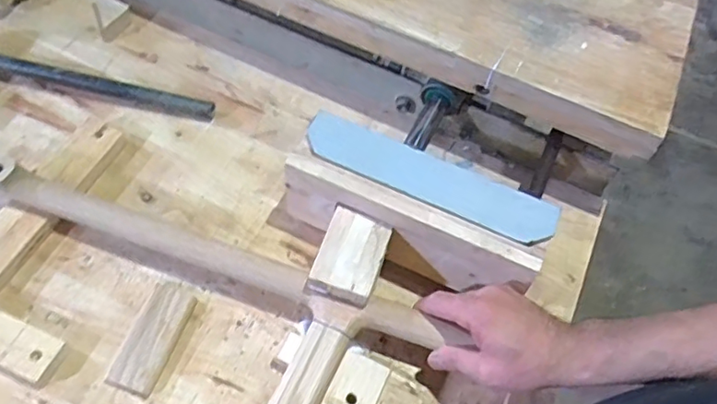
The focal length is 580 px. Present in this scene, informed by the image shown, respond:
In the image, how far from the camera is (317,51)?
0.736m

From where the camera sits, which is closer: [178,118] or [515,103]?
[515,103]

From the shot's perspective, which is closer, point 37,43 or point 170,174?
point 170,174

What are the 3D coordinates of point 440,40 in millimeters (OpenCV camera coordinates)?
(87, -173, 619)

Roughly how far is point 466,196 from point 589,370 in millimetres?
182

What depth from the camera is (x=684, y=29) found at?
2.154 ft

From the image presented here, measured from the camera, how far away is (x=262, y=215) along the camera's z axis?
647mm

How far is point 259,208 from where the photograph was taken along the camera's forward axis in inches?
25.61

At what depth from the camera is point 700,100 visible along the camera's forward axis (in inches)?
73.06

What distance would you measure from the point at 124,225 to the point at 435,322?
315 millimetres

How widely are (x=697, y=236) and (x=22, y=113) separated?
5.320ft

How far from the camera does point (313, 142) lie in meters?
0.570

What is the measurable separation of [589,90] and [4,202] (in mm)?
626

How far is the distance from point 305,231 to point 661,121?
0.381m

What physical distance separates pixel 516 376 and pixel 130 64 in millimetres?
600

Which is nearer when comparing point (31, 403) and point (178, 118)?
point (31, 403)

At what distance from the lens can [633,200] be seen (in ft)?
5.400

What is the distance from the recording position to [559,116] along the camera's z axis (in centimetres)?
60.4

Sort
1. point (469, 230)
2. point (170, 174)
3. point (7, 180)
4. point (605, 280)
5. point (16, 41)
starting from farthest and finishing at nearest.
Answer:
point (605, 280)
point (16, 41)
point (170, 174)
point (7, 180)
point (469, 230)

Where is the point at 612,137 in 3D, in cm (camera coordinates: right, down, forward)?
(25.8, -6.5, 58.9)

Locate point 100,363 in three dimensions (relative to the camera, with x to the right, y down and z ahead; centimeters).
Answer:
(-24.5, 15.4, 55.3)

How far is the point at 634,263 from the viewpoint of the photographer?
156.7 cm

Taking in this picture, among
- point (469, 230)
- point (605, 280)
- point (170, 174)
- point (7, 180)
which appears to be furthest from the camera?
point (605, 280)
